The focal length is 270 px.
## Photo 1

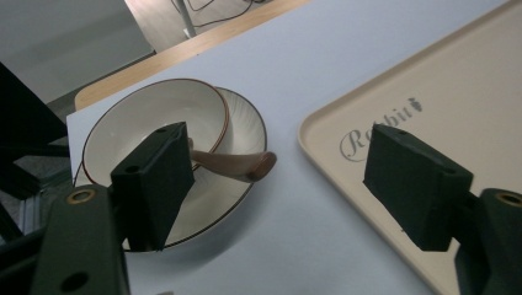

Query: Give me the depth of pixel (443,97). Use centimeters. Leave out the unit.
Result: 26.5
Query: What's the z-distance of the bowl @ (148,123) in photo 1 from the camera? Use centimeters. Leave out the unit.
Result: 24.8
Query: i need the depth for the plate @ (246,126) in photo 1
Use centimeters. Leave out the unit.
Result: 26.7
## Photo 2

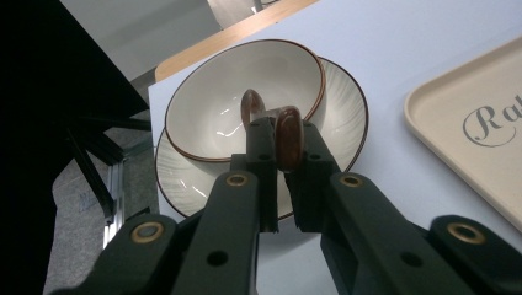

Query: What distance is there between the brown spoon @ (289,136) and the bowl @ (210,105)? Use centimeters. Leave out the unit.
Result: 14.5
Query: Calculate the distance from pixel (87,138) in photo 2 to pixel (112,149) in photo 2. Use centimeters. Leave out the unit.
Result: 13.8
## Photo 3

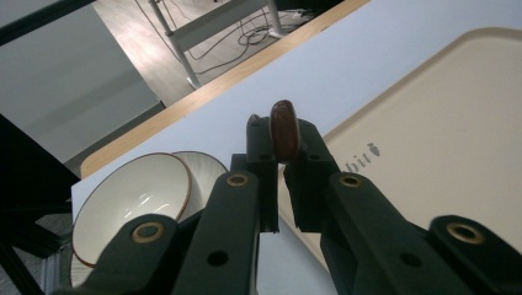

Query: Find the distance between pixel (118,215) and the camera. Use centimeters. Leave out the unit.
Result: 27.0
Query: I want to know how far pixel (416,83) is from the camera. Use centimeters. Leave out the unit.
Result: 33.6
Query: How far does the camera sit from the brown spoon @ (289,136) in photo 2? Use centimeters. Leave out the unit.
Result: 9.3
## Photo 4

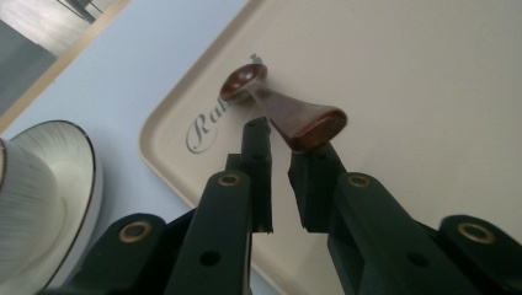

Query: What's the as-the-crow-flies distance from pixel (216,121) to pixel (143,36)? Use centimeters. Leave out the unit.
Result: 19.6
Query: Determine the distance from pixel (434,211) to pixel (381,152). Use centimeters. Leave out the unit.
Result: 4.2
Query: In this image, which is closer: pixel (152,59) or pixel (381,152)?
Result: pixel (381,152)
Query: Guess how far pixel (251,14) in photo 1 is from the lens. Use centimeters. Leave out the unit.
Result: 51.5
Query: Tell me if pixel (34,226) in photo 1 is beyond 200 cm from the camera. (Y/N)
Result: N
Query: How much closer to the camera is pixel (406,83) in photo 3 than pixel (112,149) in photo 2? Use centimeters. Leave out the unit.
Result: 101.3
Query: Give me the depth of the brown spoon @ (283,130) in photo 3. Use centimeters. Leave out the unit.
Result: 9.4
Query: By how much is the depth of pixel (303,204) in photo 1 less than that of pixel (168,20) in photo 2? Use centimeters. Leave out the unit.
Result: 139.9
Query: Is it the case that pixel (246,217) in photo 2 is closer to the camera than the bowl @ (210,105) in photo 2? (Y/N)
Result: Y
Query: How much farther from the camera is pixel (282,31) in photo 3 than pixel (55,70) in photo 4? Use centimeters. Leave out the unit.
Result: 174.4
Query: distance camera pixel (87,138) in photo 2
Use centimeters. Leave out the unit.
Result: 123.4
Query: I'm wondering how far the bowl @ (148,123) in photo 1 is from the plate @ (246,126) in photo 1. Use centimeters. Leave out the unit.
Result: 9.3
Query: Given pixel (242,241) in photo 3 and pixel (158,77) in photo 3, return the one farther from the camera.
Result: pixel (158,77) in photo 3
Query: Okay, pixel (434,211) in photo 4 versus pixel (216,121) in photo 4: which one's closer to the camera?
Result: pixel (434,211) in photo 4
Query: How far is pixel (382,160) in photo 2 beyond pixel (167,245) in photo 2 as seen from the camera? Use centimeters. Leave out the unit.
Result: 14.3
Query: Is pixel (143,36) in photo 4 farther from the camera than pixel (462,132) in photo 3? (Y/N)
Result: Y
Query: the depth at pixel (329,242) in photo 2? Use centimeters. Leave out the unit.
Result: 8.2
